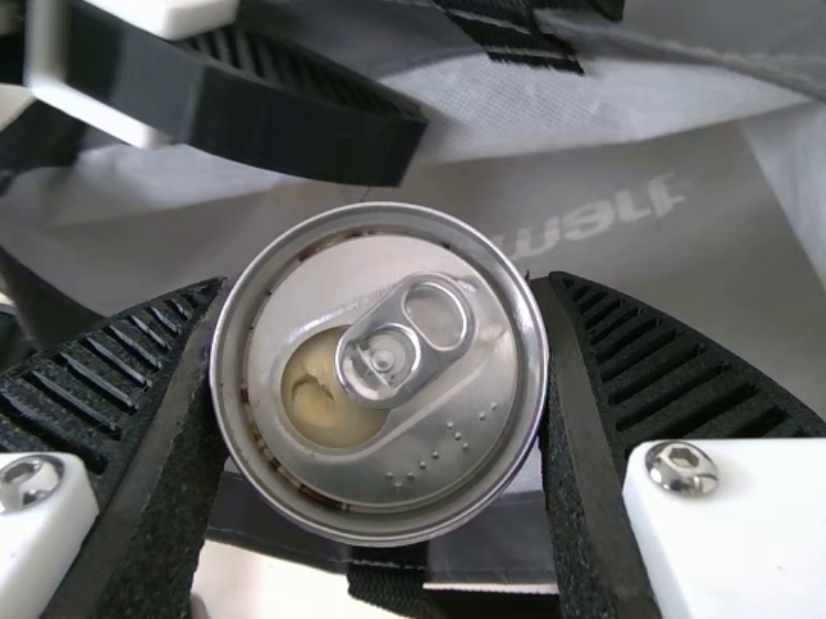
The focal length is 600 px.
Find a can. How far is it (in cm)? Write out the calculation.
Position in the image: (381, 356)
Opposite edges: (260, 493), (500, 253)
Apparent size = sqrt((500 - 260)^2 + (493 - 253)^2) = 339 px
True size: about 5.3 cm
Distance from the camera = focal length * true size / apparent size = 600 * 5.3 / 339 = 9.4 cm
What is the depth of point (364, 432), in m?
0.095
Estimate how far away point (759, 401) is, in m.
0.078
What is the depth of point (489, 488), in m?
0.093
